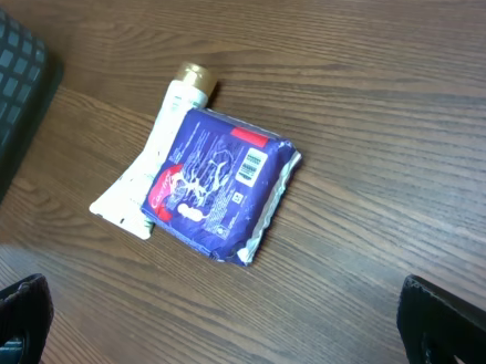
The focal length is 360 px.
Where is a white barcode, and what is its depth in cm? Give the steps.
Location: (246, 176)
Edge pixels: (243, 182), (259, 151)
Span in pixels = sqrt((259 - 243)^2 + (182 - 151)^2) = 35 px
Actual span: about 3.2 cm
Distance = focal length * actual span / span in pixels = 360 * 3.2 / 35 = 32.9 cm
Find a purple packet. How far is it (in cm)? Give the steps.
Location: (217, 188)
Edge pixels: (190, 245), (249, 124)
Span in pixels = sqrt((249 - 190)^2 + (245 - 124)^2) = 135 px
Actual span: about 13.0 cm
Distance = focal length * actual span / span in pixels = 360 * 13.0 / 135 = 34.7 cm
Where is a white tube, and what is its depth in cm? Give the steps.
Location: (119, 204)
Edge pixels: (118, 225), (203, 69)
Span in pixels = sqrt((203 - 118)^2 + (225 - 69)^2) = 178 px
Actual span: about 20.7 cm
Distance = focal length * actual span / span in pixels = 360 * 20.7 / 178 = 41.9 cm
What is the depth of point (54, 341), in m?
0.462
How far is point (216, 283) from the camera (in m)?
0.380
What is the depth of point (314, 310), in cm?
32.9
